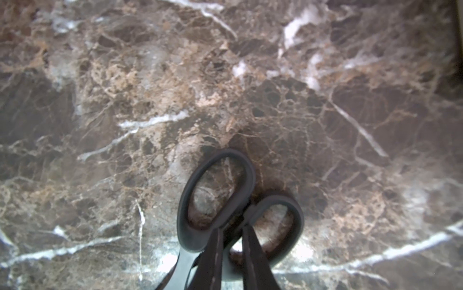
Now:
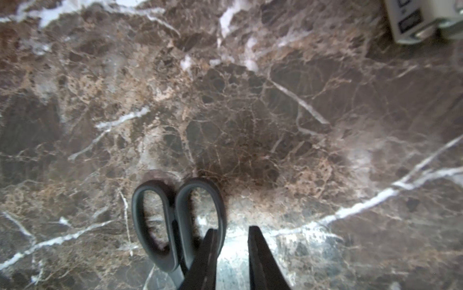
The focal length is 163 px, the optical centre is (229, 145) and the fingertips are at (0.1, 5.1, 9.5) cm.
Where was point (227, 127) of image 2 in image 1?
[276, 146]
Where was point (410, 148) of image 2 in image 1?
out of view
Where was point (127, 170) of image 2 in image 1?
[151, 180]
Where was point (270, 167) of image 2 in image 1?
[318, 196]
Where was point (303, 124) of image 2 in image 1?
[361, 154]
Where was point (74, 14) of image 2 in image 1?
out of view
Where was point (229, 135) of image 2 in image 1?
[277, 155]
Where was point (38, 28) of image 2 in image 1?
[64, 1]
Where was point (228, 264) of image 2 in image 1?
out of view
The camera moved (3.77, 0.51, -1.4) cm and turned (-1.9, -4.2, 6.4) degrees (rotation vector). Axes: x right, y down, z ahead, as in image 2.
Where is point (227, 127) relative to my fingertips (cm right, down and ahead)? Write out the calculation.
Match in image 1: (276, 146)
Lens distortion: small
Corrected for the turn = (276, 146) rotated by (1.9, 4.2, -6.4) degrees = (289, 135)
Parallax in x = 289 - 227 = 62 px
Pixels from centre = 289 - 229 = 60 px
Depth = (focal length * move right - pixels from centre * move ahead) / parallax = (163 * 3.77 - 60 * (-1.4)) / 62 = (614.51 - (-84)) / 62 = 698.51 / 62 = 11.3 cm
Right of the camera ~ -0.2 cm
Down from the camera ~ -1.1 cm
Offset = (right, down, depth) - fingertips = (-0.2, -1.1, 11.3) - (0.1, 5.1, 9.5) = (-0.3, -6.2, 1.8) cm
Between the fingers? no
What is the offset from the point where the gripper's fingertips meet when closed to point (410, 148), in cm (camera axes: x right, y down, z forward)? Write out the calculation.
Match in image 1: out of view, so can't triangulate
Estimated depth ~ 9.9 cm
Right of the camera = (x - centre x) * depth / focal length = (410 - 229) * 9.9 / 163 = 11.0 cm
Down from the camera = (y - centre y) * depth / focal length = (148 - 145) * 9.9 / 163 = 0.2 cm
Offset = (right, down, depth) - fingertips = (11.0, 0.2, 9.9) - (0.1, 5.1, 9.5) = (10.9, -4.9, 0.4) cm
Between the fingers? no
